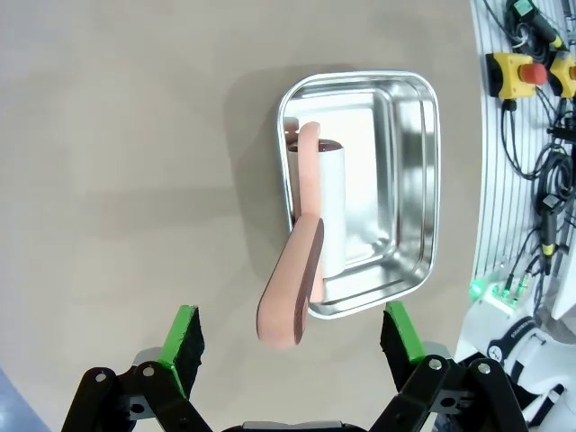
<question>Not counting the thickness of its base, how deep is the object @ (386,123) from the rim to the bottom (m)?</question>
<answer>~0.056 m</answer>
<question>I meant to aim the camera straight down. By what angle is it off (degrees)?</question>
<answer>~24°</answer>
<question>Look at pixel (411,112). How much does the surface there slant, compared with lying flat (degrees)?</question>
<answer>~87°</answer>
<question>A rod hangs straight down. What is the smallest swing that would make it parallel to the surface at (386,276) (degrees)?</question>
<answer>~7°</answer>
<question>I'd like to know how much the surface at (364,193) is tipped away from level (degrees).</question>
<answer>~1°</answer>
